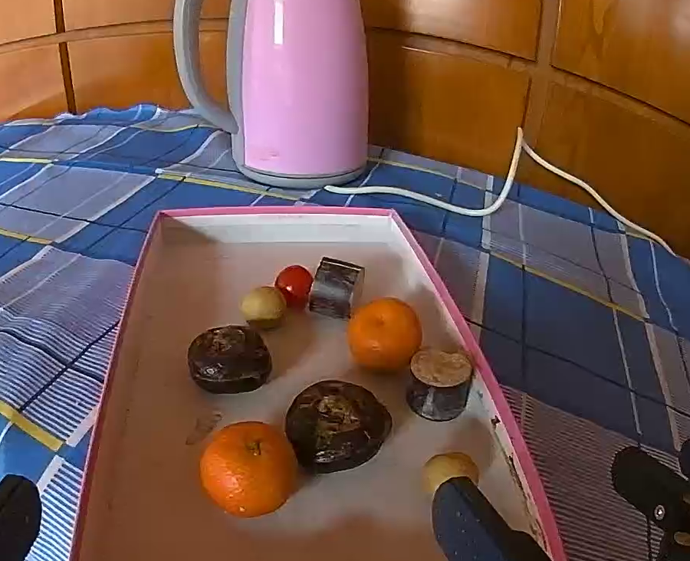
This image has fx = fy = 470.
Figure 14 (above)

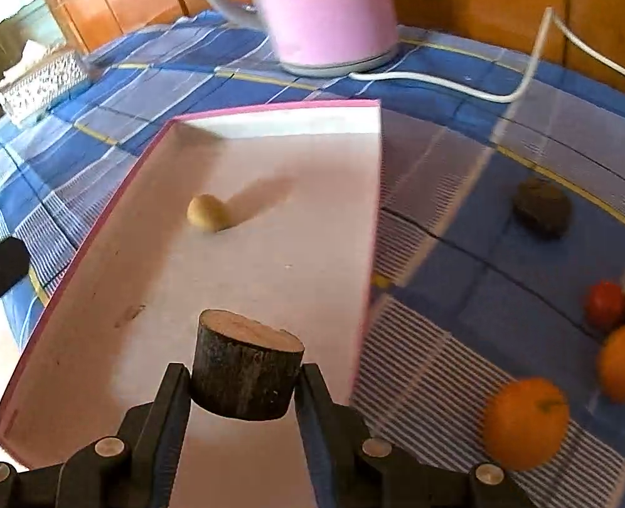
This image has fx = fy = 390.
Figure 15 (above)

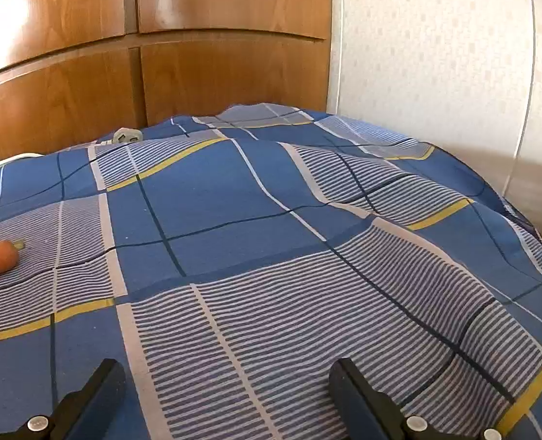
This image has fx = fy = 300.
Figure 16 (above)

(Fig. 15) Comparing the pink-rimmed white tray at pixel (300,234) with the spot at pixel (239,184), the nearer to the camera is the pink-rimmed white tray at pixel (300,234).
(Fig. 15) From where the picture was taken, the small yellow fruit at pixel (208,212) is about 246 millimetres away.
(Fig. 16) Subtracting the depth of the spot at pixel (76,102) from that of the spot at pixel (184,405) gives -288 millimetres.
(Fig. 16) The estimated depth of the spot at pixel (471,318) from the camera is 116 millimetres.
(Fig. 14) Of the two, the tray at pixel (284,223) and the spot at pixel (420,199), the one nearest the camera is the tray at pixel (284,223).
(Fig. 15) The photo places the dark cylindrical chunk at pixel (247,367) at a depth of 102 millimetres.
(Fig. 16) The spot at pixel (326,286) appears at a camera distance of 162 millimetres.
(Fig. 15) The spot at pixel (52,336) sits 203 millimetres from the camera.
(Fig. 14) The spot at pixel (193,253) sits 347 millimetres from the camera.
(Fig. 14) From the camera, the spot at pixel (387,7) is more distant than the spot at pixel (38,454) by 347 millimetres.
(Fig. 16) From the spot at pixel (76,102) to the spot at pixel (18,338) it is 416 millimetres.
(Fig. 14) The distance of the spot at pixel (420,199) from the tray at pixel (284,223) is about 168 millimetres.
